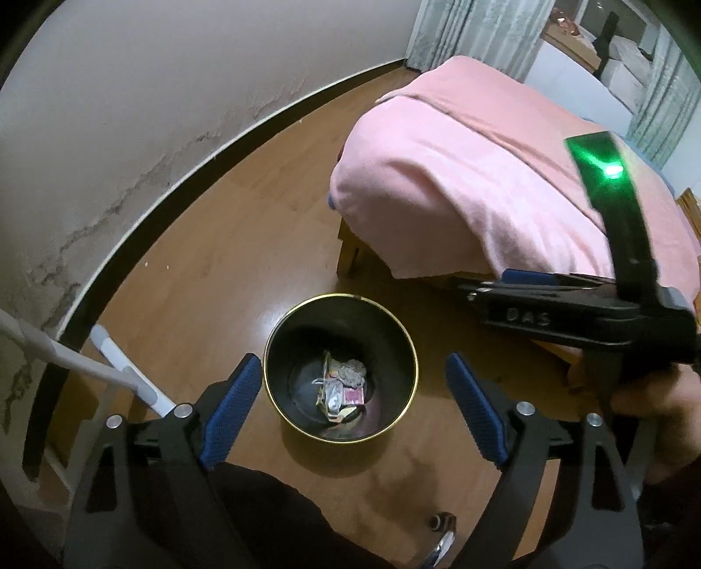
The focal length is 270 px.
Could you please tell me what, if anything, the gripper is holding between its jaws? The gripper's jaws are open and aren't holding anything.
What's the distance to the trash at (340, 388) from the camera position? 55.2 cm
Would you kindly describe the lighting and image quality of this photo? The indoor lighting is somewhat dim, and the wide-angle view looks curved and darkens at the corners, though the main objects are reasonably clear.
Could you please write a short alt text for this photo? A gripper with blue pads points toward an open round bin on a wood floor, near a bed with pink covers.
